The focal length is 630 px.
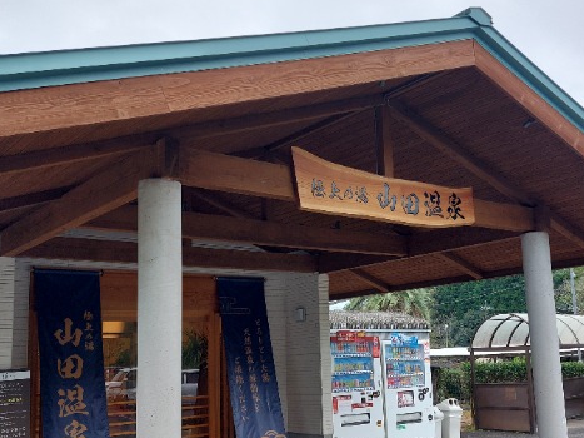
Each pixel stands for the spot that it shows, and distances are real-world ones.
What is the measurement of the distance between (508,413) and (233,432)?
7083 mm

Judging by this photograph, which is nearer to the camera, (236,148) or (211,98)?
(211,98)

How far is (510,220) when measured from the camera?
256 inches

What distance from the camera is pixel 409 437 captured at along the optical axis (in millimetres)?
10706

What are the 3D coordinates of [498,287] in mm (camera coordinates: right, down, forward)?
(14457, 4766, 43323)

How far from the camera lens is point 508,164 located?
6.26 m

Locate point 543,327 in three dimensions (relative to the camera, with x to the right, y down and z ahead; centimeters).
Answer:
(270, 116, 659)

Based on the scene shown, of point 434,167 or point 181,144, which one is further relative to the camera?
point 434,167

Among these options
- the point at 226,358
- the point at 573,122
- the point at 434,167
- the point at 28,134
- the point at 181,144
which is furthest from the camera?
the point at 226,358

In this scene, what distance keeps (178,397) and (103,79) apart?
1.96 m

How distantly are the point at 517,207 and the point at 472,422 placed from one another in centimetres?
984

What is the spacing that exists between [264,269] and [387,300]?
19410 mm

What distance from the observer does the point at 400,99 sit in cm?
567

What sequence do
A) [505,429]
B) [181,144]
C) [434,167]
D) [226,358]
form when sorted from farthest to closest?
1. [505,429]
2. [226,358]
3. [434,167]
4. [181,144]

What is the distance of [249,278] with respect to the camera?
941cm

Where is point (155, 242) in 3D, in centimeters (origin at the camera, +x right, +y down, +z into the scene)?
(-88, 15, 416)

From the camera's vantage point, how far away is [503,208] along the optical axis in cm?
645

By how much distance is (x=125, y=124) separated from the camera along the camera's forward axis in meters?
3.83

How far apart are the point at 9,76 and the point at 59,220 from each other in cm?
252

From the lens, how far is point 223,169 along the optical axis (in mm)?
4534

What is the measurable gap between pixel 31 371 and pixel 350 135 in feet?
15.5

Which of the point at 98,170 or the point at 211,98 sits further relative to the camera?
the point at 98,170

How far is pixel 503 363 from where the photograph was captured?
1608cm
